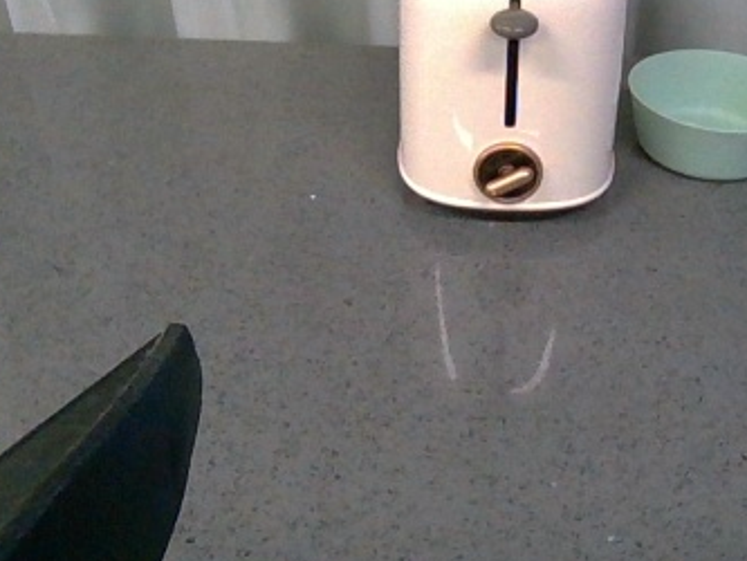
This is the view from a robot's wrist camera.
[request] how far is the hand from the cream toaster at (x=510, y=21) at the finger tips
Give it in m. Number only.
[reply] 0.361
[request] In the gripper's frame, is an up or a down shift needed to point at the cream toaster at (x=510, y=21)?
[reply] down
